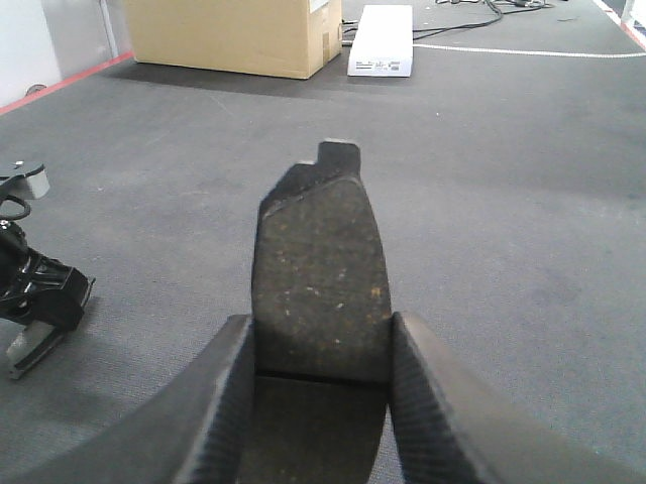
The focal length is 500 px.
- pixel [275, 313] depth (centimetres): 11.8
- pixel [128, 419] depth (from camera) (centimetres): 8.1
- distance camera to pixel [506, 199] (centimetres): 66.6
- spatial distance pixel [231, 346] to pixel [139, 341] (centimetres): 40.1
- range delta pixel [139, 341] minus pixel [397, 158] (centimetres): -30.9
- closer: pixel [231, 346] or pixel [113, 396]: pixel [231, 346]
